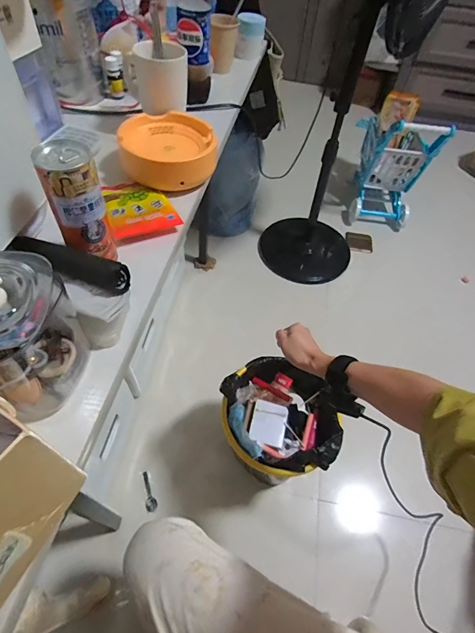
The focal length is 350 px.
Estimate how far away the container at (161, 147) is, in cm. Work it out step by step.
Edge pixels: (118, 149), (218, 149)
True size ≈ 14.8 cm
Size in pixels = 218 − 118 = 100 px
Distance from the camera = focal length × true size ÷ size in pixels = 350 × 14.8 ÷ 100 = 51.8 cm
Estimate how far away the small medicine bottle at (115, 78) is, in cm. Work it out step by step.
Edge pixels: (111, 54), (118, 98)
True size ≈ 8.2 cm
Size in pixels = √((118 − 111)² + (98 − 54)²) = 45 px
Distance from the camera = focal length × true size ÷ size in pixels = 350 × 8.2 ÷ 45 = 63.8 cm
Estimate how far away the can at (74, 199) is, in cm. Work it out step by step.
Edge pixels: (56, 139), (102, 257)
True size ≈ 13.3 cm
Size in pixels = √((102 − 56)² + (257 − 139)²) = 127 px
Distance from the camera = focal length × true size ÷ size in pixels = 350 × 13.3 ÷ 127 = 36.7 cm
